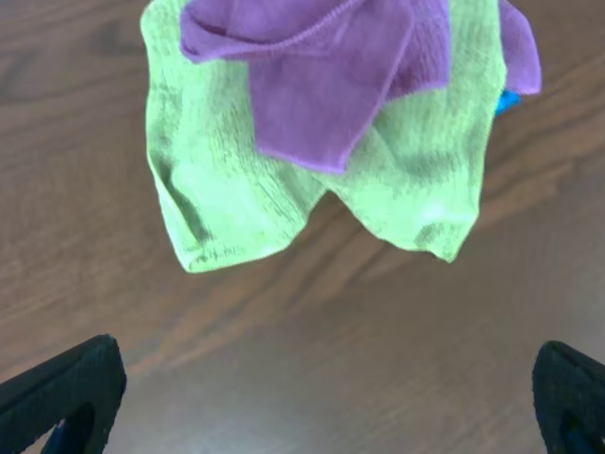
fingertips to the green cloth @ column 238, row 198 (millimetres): 208
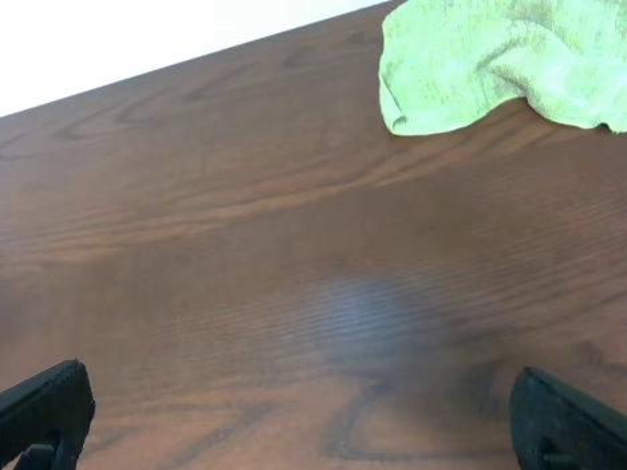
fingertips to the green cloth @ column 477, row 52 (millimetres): 421
